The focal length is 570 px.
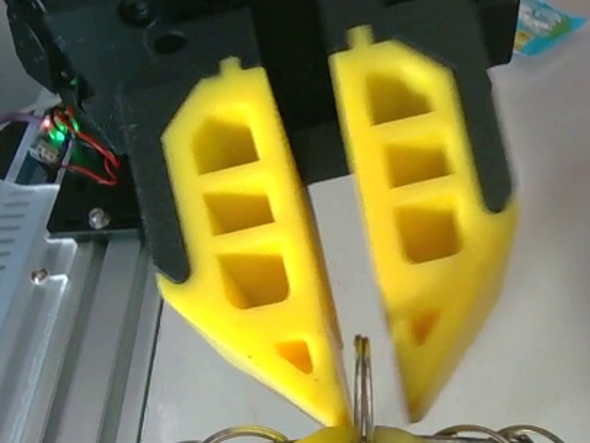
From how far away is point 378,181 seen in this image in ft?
0.32

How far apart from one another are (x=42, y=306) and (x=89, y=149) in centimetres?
12.0

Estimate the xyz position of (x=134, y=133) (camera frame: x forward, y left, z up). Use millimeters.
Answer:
(105, 28, 15)

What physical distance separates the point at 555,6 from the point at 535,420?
424mm

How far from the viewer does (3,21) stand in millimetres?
583

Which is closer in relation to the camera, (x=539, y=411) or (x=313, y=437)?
(x=313, y=437)

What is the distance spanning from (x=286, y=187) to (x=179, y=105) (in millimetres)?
25

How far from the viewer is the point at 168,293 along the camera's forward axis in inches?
3.81

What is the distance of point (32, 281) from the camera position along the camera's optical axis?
37.0cm

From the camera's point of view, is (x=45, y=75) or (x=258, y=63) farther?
(x=45, y=75)

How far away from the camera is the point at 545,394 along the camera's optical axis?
29.0 cm

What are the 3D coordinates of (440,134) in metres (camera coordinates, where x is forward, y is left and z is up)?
(0.097, -0.025, 0.015)

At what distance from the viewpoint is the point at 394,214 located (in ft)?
0.31

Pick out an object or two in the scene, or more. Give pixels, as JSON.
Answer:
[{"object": "keyring", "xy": [360, 386]}]

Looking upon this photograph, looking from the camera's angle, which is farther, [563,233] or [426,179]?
[563,233]

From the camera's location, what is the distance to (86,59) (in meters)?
0.12

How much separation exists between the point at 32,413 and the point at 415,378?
0.939ft

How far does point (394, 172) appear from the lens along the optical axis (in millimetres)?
102
